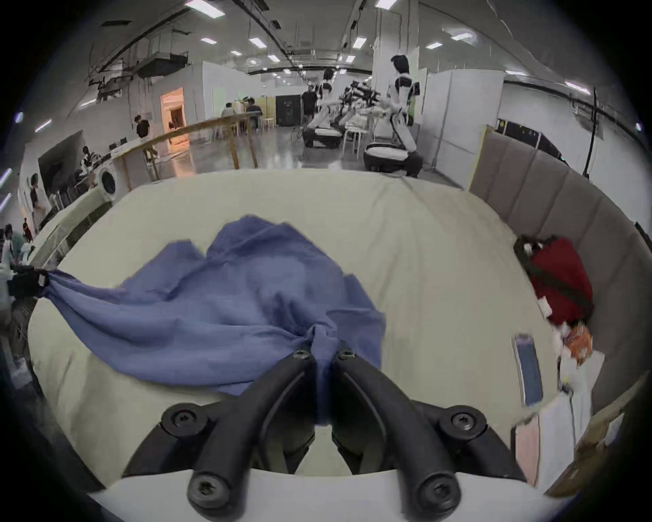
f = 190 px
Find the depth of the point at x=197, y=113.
Maybe 159.9 in.

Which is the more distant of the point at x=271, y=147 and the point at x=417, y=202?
Farther: the point at x=271, y=147

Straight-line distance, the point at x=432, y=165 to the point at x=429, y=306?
My estimate is 126.7 in.

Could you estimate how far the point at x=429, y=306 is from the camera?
The camera is 11.1 in from the point at x=429, y=306.

